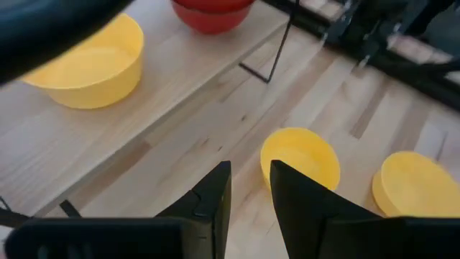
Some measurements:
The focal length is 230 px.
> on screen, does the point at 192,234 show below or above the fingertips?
Below
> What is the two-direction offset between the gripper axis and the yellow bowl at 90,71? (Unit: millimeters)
Left: 171 millimeters and up: 30 millimeters
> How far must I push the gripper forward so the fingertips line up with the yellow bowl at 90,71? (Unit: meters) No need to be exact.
0.17 meters
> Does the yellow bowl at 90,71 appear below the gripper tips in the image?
No
